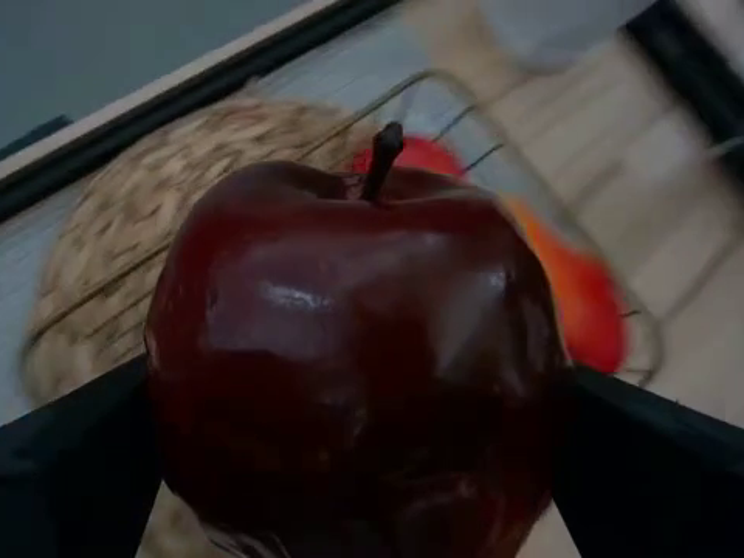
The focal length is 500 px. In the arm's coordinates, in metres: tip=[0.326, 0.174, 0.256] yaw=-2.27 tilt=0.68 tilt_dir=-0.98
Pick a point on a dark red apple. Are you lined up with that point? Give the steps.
Dark red apple: pixel (349, 349)
Where the gripper would land if it went straight down: (353, 371)
Offset right in the picture ≈ -0.013 m
Offset up in the picture ≈ -0.002 m
Picture right, in the arm's axes = (cos(yaw), sin(yaw)) = (cos(-2.27), sin(-2.27)) = (-0.644, -0.765)
Picture up, in the arm's axes = (-sin(yaw), cos(yaw)) = (0.765, -0.644)
Move = offset right * picture right + offset up * picture up = -0.013 * (-0.644, -0.765) + (-0.002) * (0.765, -0.644) = (0.007, 0.011) m
Goal = tip + move = (0.326, 0.174) + (0.007, 0.011) = (0.333, 0.185) m
Length of the move = sqrt(0.007^2 + 0.011^2) = 0.013 m
Lined up (within 0.02 m)? 0.013 < 0.02, so yes
